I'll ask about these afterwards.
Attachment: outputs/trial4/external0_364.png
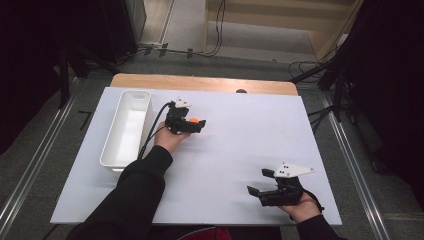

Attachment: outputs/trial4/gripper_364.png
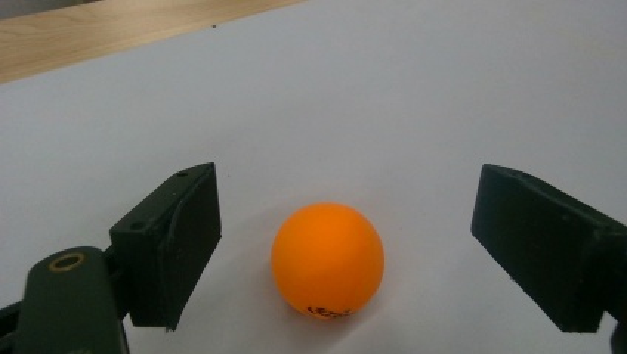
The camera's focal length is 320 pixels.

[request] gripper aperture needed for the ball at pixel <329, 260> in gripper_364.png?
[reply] 38mm
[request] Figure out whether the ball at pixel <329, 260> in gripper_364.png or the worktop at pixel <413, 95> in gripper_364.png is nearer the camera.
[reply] the ball
